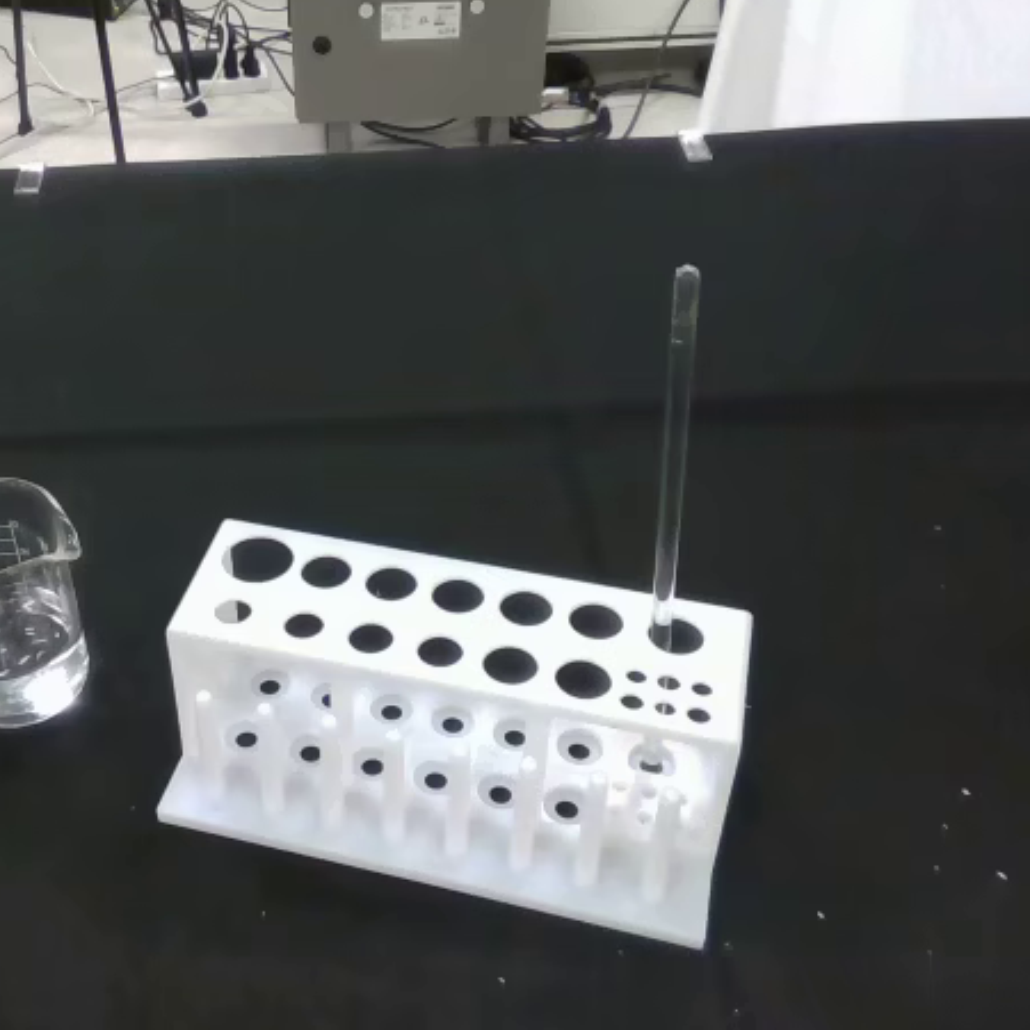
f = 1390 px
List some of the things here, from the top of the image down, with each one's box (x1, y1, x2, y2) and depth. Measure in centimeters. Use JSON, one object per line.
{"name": "white power strip", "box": [155, 62, 274, 100], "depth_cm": 287.4}
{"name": "glass stirring rod", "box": [651, 265, 701, 651], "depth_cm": 46.6}

